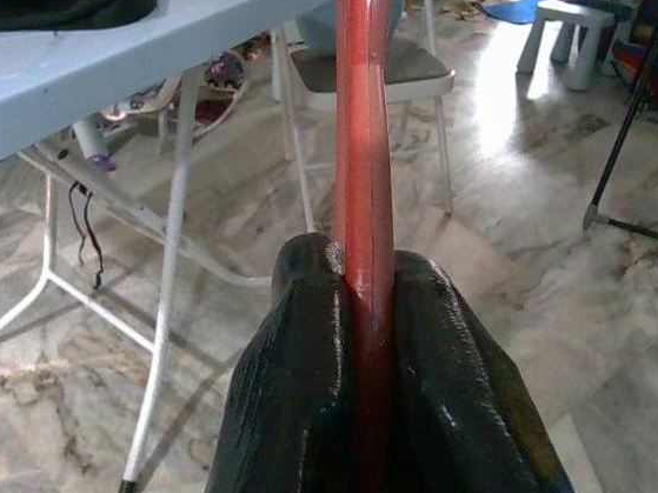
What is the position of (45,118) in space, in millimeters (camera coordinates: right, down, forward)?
(-221, -100, 366)

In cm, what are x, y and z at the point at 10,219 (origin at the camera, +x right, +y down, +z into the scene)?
(-93.8, -8.0, 138.9)

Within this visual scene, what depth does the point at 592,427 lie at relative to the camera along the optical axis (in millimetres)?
872

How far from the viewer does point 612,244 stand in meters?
1.217

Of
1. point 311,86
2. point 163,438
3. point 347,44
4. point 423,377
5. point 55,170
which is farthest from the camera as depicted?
point 311,86

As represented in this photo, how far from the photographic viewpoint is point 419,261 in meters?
0.084

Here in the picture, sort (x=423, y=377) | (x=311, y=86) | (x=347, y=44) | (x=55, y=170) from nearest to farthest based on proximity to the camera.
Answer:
1. (x=423, y=377)
2. (x=347, y=44)
3. (x=55, y=170)
4. (x=311, y=86)

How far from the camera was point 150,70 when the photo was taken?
1.405 ft

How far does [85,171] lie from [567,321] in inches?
38.33

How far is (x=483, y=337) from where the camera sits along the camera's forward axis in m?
0.067

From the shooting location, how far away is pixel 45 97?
0.363 m

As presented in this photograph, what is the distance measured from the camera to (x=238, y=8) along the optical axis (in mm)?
496

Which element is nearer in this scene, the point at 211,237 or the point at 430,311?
the point at 430,311

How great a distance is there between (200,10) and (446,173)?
0.953 m

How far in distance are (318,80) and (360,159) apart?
1079 millimetres

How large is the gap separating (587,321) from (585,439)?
27.4cm

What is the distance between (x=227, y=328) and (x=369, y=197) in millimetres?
1009

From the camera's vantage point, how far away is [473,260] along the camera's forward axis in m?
1.189

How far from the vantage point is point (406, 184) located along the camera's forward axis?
4.723 feet

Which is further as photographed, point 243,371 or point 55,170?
point 55,170

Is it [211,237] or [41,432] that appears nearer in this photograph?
[41,432]

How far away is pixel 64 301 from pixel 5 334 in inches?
5.26

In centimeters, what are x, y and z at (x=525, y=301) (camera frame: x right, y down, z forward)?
(44.5, 12.5, 108.2)
